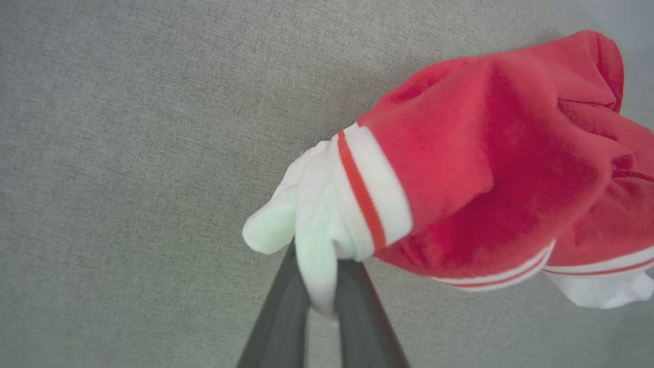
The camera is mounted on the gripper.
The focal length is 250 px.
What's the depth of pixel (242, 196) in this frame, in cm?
16 centimeters
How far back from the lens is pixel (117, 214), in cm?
14 centimeters
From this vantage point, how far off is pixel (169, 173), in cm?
15 centimeters
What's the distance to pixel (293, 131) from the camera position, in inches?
6 inches
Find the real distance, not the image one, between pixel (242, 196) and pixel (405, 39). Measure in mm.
167 millimeters
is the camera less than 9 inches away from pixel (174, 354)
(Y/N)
Y
